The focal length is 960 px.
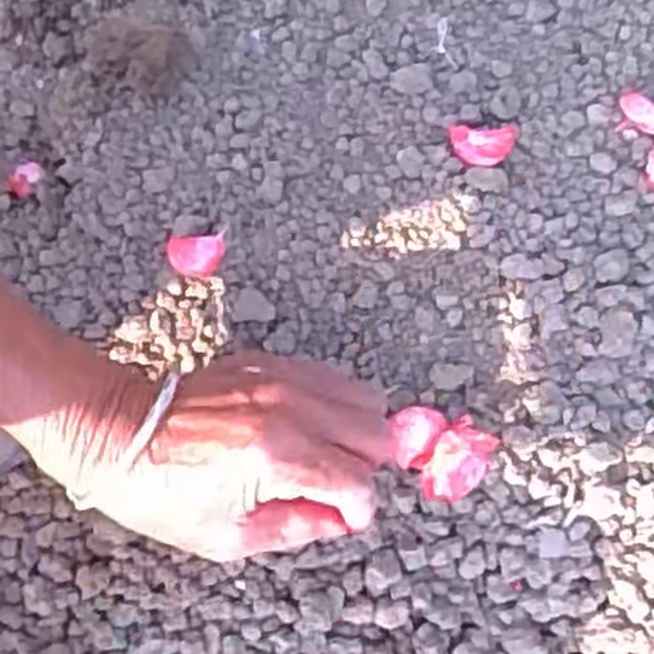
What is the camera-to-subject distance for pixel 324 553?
1.486 feet

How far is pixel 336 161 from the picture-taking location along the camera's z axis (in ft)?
1.55

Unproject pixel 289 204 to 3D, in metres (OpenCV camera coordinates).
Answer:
(-0.018, -0.061, 0.469)

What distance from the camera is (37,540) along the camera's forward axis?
455 mm

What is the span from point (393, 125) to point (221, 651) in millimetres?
264

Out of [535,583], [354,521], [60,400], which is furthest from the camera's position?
[535,583]

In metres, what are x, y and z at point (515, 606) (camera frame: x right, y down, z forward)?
(0.087, 0.129, 0.446)

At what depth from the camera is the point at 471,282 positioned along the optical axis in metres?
0.46

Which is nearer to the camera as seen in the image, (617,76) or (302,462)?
(302,462)

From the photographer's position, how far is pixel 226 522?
1.213ft

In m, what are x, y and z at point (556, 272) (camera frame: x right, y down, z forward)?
(0.111, -0.026, 0.456)

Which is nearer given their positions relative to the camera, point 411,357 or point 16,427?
point 16,427

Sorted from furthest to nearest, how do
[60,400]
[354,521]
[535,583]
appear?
1. [535,583]
2. [354,521]
3. [60,400]

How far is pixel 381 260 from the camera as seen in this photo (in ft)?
1.53

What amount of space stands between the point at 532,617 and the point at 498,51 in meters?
0.28

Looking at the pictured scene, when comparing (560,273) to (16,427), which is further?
(560,273)

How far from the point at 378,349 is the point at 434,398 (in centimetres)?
3.6

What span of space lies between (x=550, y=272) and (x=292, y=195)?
132 mm

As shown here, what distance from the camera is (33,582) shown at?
450 mm

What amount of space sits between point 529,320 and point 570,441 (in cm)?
6.1

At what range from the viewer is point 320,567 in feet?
1.48

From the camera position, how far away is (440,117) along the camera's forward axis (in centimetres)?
47.5

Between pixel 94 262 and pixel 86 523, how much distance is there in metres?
0.12
